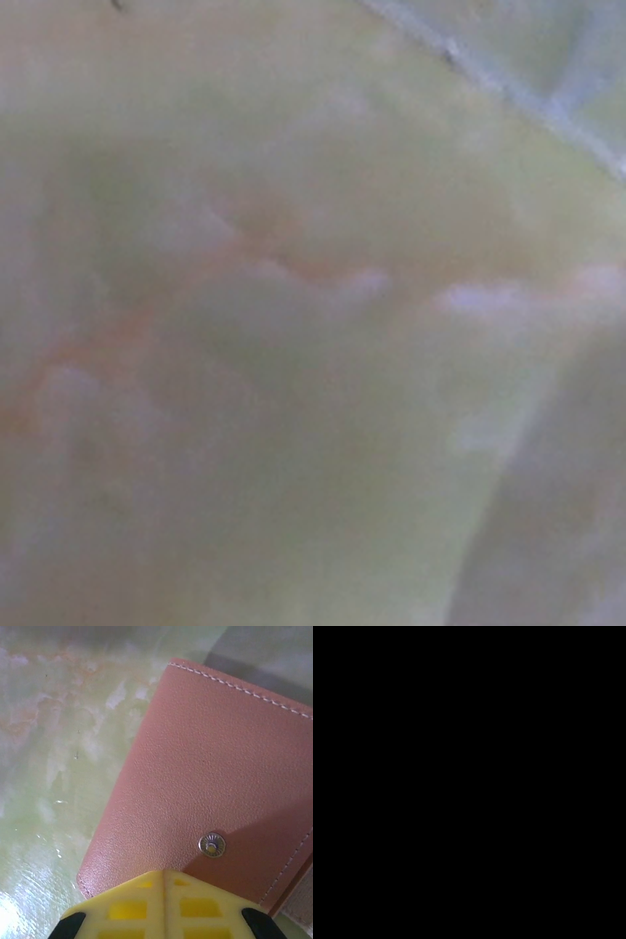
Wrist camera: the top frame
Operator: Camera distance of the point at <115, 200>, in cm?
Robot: Roughly 15.1cm from the viewpoint.
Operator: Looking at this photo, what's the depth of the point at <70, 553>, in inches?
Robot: 5.5in from the camera.
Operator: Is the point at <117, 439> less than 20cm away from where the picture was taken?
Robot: yep
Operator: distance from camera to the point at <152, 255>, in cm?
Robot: It's 15.2cm away.
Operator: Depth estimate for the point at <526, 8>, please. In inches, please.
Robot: Close to 7.2in.
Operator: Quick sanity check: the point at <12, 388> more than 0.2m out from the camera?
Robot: nope
